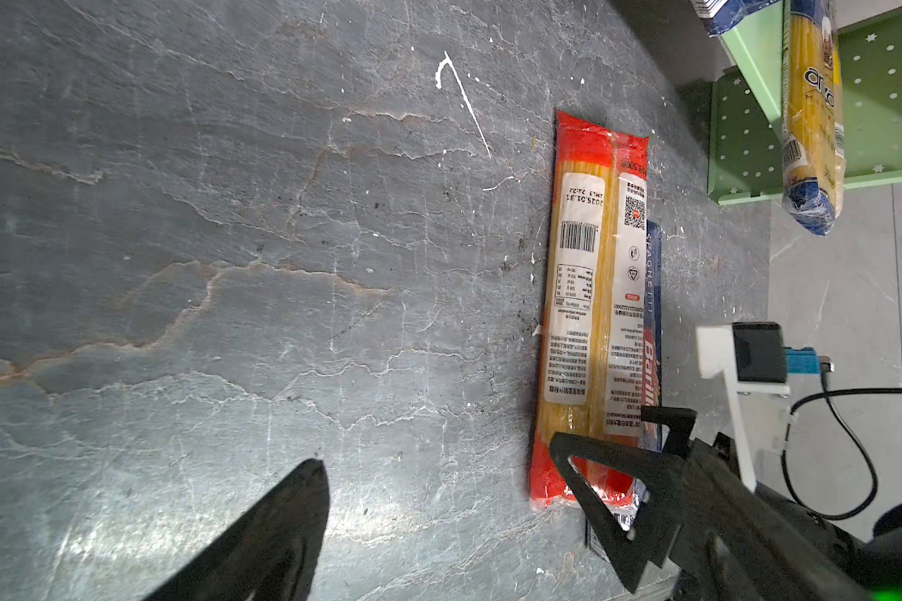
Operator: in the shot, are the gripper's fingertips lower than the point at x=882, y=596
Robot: no
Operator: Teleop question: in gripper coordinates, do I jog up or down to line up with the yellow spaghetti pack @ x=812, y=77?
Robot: up
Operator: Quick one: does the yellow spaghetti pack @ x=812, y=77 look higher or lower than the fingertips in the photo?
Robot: higher
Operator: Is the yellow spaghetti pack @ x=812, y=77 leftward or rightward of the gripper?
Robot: right
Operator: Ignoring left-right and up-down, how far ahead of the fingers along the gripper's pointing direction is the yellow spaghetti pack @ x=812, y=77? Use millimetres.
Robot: 321 millimetres
